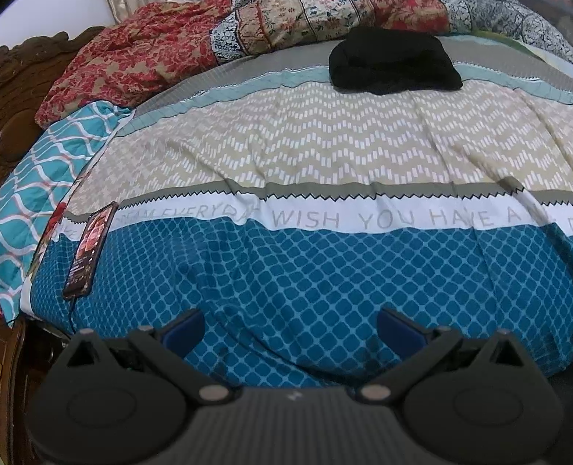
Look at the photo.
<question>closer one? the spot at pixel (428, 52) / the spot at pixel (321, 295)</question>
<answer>The spot at pixel (321, 295)</answer>
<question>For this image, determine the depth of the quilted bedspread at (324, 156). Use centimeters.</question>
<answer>31.0 centimetres</answer>
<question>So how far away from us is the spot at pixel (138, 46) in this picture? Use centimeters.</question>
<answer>69.5 centimetres</answer>
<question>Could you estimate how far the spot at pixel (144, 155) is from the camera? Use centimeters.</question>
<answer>43.8 centimetres</answer>
